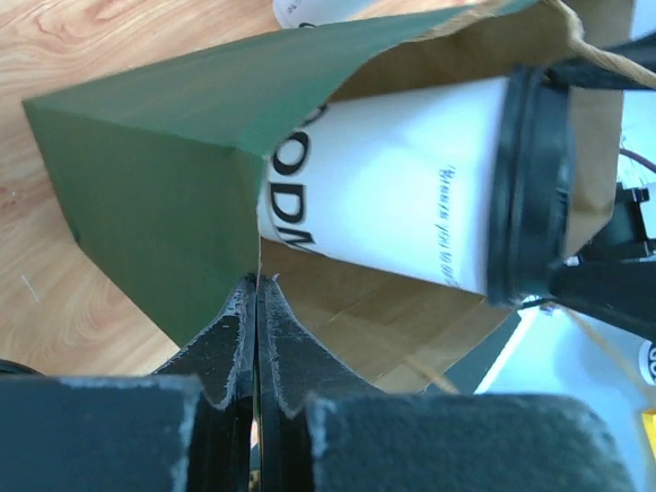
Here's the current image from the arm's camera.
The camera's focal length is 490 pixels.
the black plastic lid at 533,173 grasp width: 2.3 centimetres
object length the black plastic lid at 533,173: 7.5 centimetres
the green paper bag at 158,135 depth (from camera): 16.3 centimetres
